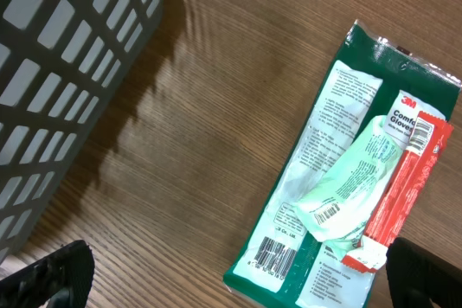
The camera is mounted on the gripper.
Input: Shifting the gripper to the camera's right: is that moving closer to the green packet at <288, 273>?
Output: Yes.
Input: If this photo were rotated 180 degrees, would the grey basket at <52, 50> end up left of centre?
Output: No.
